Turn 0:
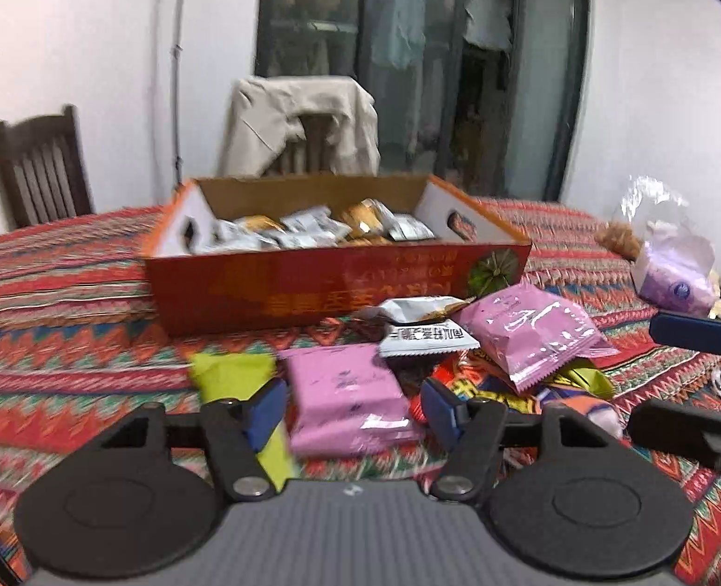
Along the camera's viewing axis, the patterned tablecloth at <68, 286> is 28 centimetres out.
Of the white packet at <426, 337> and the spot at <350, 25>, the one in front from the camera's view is the white packet at <426, 337>.
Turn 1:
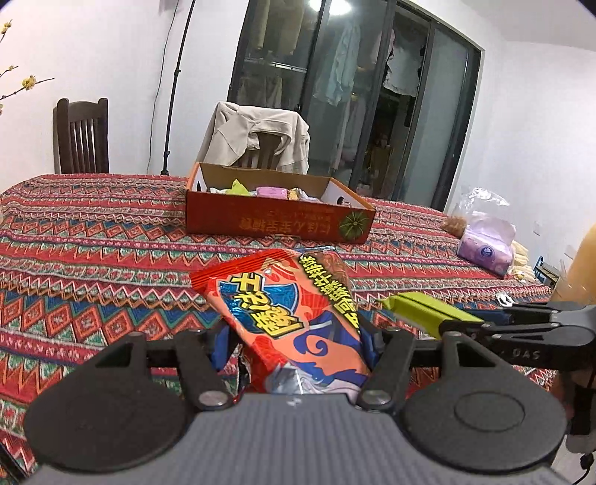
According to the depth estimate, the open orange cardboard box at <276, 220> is 44 centimetres from the camera.
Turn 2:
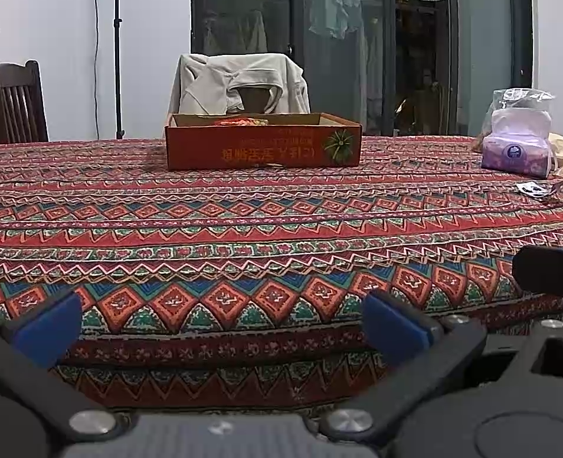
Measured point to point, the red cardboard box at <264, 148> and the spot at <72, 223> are 35 centimetres apart.
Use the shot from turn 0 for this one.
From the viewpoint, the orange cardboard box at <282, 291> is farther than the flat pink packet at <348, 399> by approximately 6 centimetres.
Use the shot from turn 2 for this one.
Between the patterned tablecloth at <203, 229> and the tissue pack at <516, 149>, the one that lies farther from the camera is the tissue pack.
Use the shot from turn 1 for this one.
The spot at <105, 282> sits 26 centimetres from the camera.
